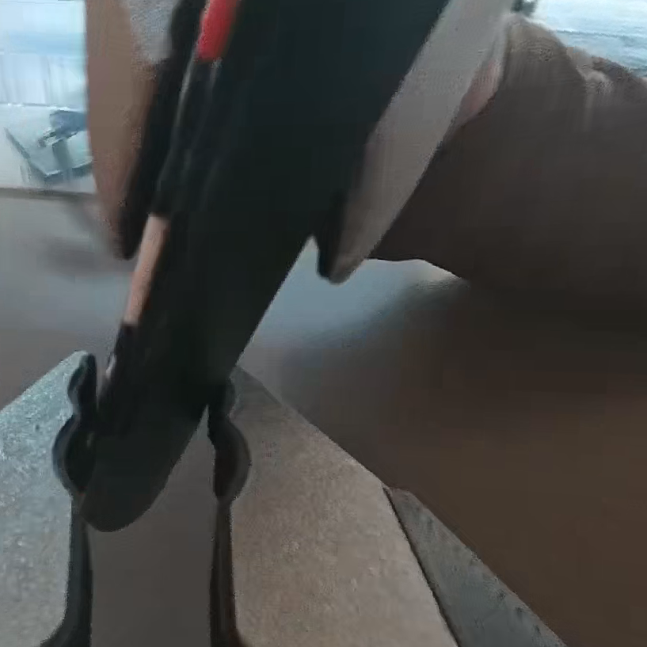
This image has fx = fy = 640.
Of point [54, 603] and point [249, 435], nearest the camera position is point [54, 603].
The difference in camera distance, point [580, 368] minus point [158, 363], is 22 cm.
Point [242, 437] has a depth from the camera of 10 cm.
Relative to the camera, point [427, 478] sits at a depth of 25 cm.
